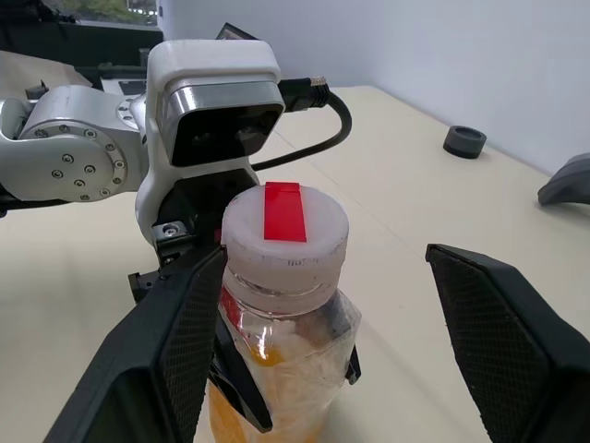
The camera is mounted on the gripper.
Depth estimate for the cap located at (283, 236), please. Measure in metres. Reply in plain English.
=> I'd estimate 0.11 m.
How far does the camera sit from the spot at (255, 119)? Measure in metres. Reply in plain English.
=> Somewhere near 0.13 m.
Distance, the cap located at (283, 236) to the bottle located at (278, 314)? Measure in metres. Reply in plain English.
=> Around 0.03 m, point to point.
